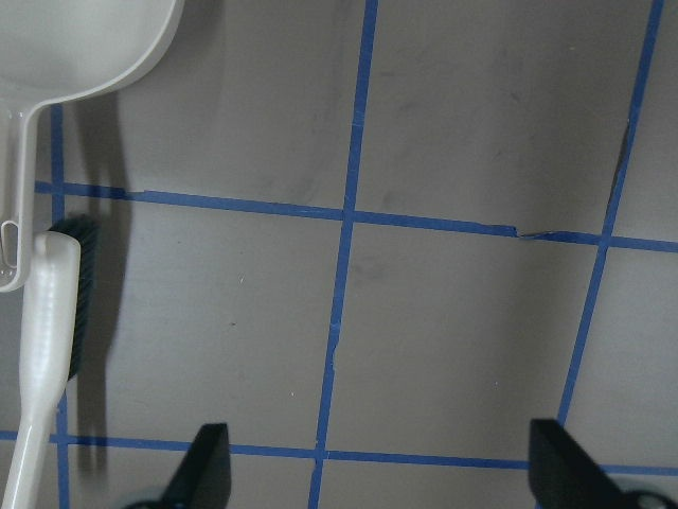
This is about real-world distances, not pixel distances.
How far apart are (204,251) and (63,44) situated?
0.641 ft

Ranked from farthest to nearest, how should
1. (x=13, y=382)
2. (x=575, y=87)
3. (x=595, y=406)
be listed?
(x=595, y=406)
(x=13, y=382)
(x=575, y=87)

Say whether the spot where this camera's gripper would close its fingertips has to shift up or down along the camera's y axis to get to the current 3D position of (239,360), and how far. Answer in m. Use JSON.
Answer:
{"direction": "down", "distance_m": 0.038}

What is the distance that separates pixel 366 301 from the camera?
0.448 m

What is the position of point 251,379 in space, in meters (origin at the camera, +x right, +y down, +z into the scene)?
(-0.083, 0.115, 0.459)

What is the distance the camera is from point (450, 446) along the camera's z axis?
0.488 meters

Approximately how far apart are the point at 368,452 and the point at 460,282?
0.626 ft

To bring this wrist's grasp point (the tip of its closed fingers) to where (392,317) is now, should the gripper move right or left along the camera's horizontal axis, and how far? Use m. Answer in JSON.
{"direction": "right", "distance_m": 0.036}

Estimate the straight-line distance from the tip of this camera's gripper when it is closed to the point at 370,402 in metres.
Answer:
0.322

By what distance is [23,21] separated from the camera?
377mm

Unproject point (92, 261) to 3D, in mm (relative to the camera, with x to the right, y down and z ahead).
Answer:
(-211, 4, 418)

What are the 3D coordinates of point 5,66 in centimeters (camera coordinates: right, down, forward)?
(-26.4, -15.0, 38.5)

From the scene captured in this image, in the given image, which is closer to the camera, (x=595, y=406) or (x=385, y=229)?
(x=385, y=229)

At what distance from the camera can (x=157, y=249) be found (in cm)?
42.6

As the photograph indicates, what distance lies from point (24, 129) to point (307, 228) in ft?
0.716

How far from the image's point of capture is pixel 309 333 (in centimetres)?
45.2

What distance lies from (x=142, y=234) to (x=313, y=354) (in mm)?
185

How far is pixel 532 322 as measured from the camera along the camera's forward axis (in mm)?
463

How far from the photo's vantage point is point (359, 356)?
0.460m

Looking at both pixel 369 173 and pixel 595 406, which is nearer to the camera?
pixel 369 173

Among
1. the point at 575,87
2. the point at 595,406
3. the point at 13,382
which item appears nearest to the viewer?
the point at 575,87

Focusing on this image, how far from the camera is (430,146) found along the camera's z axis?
16.51 inches

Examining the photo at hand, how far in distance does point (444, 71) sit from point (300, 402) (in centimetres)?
32.2

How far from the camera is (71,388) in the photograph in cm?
45.0

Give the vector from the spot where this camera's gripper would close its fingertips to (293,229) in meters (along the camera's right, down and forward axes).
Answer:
(-0.053, -0.081, 0.269)

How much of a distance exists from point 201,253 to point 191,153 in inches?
3.39

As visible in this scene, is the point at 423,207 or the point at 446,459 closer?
the point at 423,207
